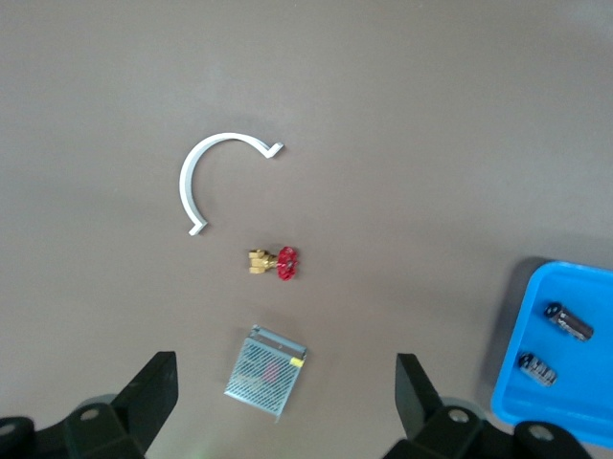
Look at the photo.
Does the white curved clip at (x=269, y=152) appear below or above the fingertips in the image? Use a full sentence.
The white curved clip at (x=269, y=152) appears above the fingertips in the image.
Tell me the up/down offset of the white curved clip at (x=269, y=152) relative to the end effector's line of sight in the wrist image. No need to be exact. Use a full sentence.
The vertical component of the white curved clip at (x=269, y=152)'s offset from the gripper axis, in the wrist image, is 15 centimetres up.
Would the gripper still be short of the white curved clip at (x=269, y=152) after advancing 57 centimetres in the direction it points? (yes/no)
No
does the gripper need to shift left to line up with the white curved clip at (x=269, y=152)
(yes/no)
Yes
